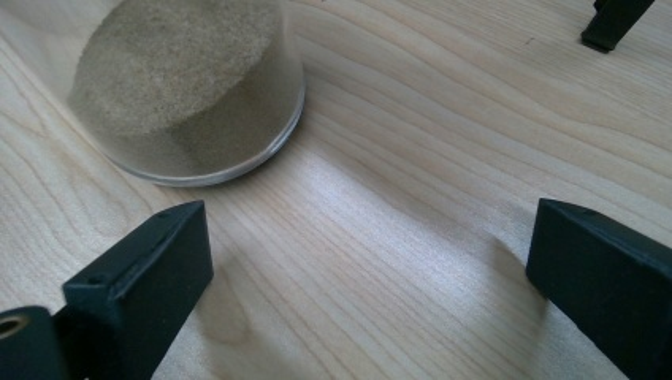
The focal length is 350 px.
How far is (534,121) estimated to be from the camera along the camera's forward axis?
0.209 meters

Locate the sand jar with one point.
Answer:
[186, 87]

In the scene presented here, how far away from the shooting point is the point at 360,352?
0.149m

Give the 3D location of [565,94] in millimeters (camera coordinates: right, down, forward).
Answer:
(143, -60, 214)

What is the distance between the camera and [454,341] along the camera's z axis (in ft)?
0.497

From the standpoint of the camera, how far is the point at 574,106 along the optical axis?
0.213 m

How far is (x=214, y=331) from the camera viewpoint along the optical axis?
0.509 ft

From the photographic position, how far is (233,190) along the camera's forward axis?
7.55 inches

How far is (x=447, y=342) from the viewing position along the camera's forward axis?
0.496 feet

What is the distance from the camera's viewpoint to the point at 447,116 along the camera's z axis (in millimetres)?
212
